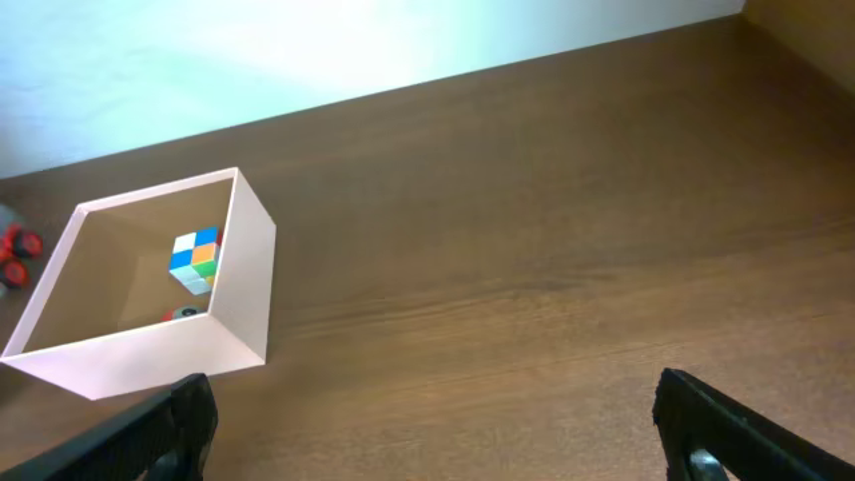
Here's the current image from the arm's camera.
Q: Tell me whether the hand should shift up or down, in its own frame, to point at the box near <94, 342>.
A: You'd move down.
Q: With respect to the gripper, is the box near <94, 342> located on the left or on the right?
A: My answer: left.
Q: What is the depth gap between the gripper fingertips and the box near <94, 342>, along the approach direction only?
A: Still 21.5 centimetres.
